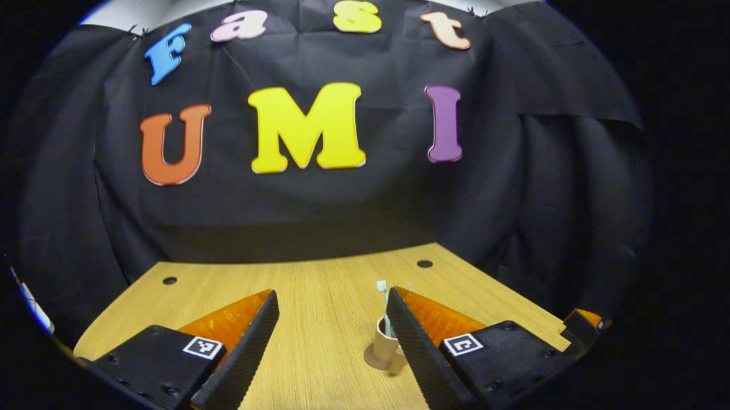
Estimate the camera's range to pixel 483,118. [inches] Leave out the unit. 24.1
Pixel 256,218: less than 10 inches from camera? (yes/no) No.
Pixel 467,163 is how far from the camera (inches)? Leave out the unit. 25.5
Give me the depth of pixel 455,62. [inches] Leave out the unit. 20.3
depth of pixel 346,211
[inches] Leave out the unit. 22.8
